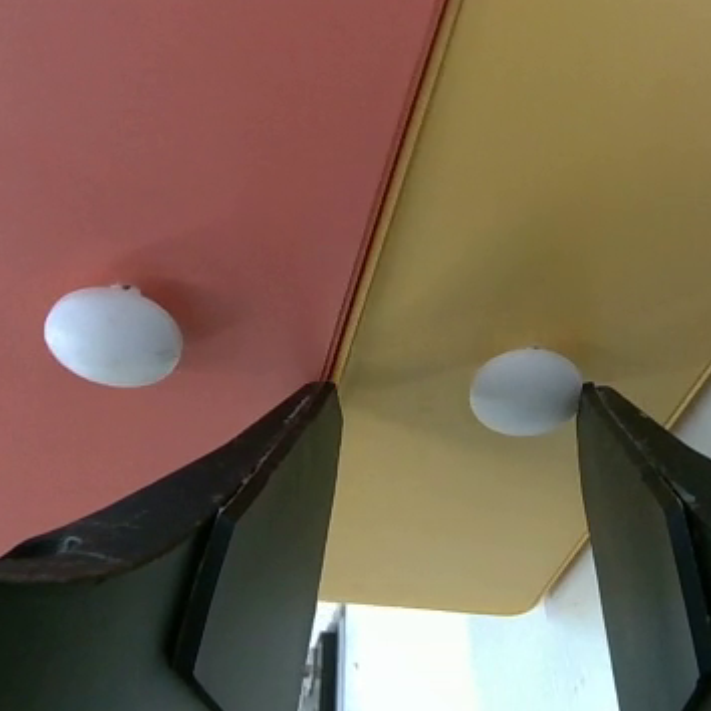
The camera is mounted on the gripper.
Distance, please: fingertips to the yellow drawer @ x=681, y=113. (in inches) 2.6 inches
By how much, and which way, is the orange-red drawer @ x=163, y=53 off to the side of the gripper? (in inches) Left 1.5 inches
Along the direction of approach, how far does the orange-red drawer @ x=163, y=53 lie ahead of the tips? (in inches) 0.3 inches
